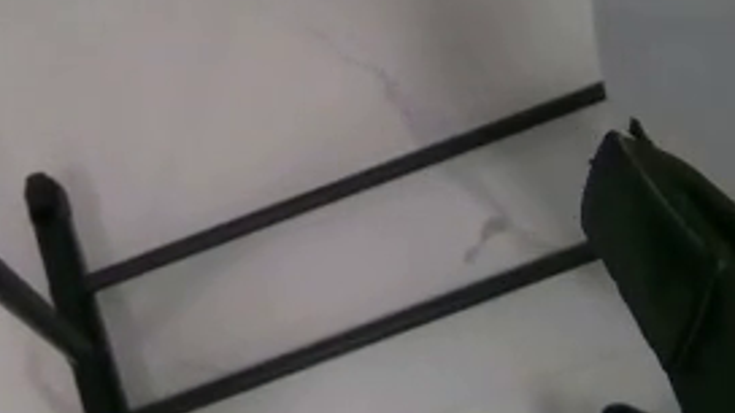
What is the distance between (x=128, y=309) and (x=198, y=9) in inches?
13.98

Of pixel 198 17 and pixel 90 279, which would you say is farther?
pixel 198 17

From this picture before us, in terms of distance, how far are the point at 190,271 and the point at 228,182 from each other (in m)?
0.10

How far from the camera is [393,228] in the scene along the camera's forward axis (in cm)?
86.4

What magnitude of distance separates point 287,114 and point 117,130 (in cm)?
18.1

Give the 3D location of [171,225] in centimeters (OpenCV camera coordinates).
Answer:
(-19.5, 1.9, 86.3)

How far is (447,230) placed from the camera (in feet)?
2.83

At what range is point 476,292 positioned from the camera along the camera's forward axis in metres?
0.84

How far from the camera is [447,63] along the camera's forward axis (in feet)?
3.09

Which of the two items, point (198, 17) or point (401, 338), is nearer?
point (401, 338)

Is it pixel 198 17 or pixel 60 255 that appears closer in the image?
pixel 60 255

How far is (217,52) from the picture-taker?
946 mm

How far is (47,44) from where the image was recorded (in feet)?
3.12

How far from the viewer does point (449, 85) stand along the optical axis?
931 millimetres

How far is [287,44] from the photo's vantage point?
95.1 centimetres

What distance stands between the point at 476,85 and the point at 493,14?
3.44 inches

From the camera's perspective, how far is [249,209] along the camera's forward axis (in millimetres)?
871

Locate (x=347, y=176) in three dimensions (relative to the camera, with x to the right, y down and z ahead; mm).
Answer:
(-23, -29, 882)

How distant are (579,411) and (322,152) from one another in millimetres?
332

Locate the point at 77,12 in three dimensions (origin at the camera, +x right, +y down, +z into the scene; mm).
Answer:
(-332, -225, 968)

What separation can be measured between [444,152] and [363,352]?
0.705 feet
